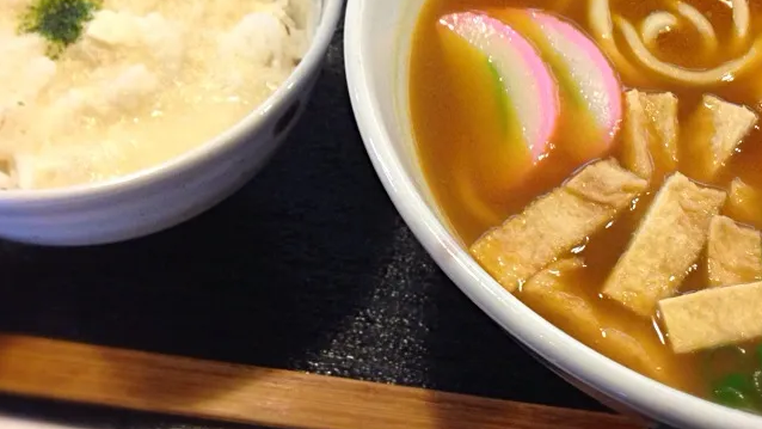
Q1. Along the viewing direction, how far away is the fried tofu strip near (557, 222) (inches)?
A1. 11.3 in.

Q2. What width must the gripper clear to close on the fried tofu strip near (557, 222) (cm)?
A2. 1.6 cm.

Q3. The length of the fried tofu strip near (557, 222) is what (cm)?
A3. 4.6 cm.

